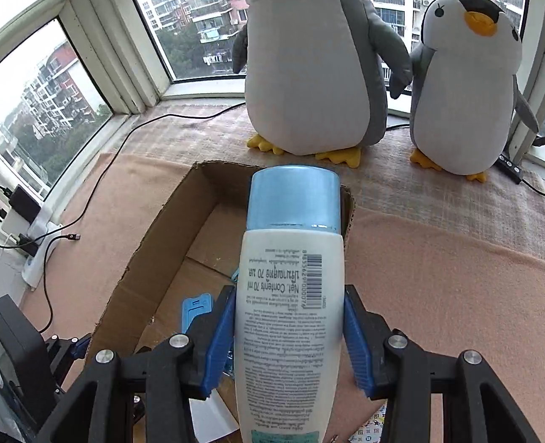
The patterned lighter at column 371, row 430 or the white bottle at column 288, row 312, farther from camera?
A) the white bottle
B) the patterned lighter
B) the patterned lighter
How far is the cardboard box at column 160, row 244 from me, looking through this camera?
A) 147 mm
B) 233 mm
B) 233 mm
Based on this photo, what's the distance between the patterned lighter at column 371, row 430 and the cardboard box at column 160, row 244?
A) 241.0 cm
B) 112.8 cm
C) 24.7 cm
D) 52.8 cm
C) 24.7 cm
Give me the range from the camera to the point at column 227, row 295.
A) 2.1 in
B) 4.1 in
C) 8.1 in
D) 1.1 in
B) 4.1 in
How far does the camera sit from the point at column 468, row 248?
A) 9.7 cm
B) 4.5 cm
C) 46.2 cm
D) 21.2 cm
D) 21.2 cm
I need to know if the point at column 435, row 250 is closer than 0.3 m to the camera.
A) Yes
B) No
A) Yes
